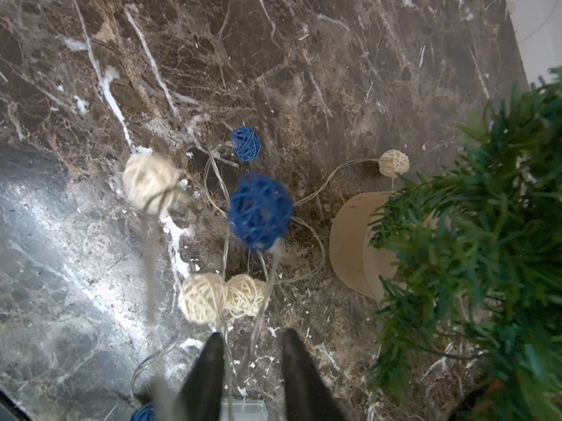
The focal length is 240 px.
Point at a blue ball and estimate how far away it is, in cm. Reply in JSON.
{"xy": [245, 139], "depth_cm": 22.3}
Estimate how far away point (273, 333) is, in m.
0.242
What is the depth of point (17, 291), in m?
0.174
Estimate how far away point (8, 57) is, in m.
0.167
